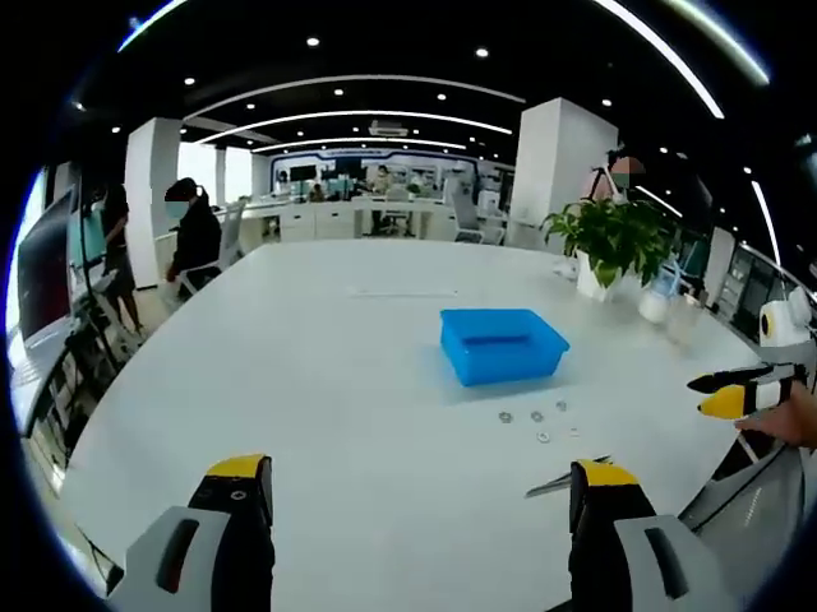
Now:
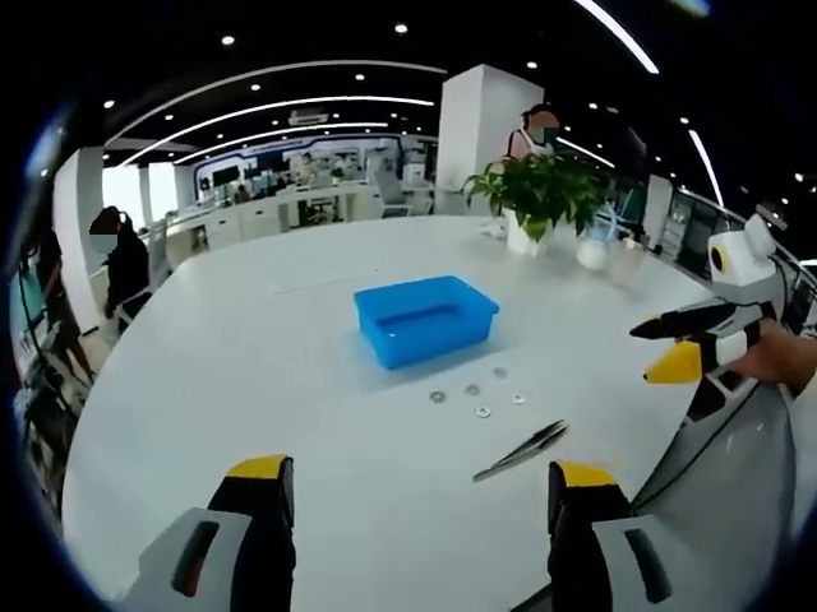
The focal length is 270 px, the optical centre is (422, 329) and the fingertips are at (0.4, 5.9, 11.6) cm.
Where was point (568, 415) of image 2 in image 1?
[616, 452]
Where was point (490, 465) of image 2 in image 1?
[544, 484]
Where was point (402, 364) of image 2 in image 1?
[477, 383]
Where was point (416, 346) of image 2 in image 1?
[492, 368]
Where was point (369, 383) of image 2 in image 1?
[443, 396]
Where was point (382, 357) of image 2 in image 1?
[460, 374]
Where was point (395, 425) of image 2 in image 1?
[463, 436]
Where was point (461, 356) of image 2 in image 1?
[530, 384]
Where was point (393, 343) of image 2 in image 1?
[472, 363]
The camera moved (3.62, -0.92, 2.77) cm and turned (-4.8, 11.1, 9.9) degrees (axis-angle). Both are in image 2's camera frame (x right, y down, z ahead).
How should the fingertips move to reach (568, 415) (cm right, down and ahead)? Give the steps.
In image 1: (616, 452)
Lens distortion: too large to triangulate
Depth by eye ≈ 27.2 cm
Right of the camera ≈ 17.1 cm
Down from the camera ≈ 10.0 cm
Offset = (right, down, depth) - fingertips = (17.1, 10.0, 27.2) - (0.4, 5.9, 11.6) = (16.7, 4.1, 15.6) cm
Between the fingers? no
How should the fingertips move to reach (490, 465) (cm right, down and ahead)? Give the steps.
In image 1: (544, 484)
Lens distortion: too large to triangulate
Depth by eye ≈ 22.5 cm
Right of the camera ≈ 6.4 cm
Down from the camera ≈ 12.7 cm
Offset = (right, down, depth) - fingertips = (6.4, 12.7, 22.5) - (0.4, 5.9, 11.6) = (6.0, 6.8, 10.9) cm
Between the fingers? no
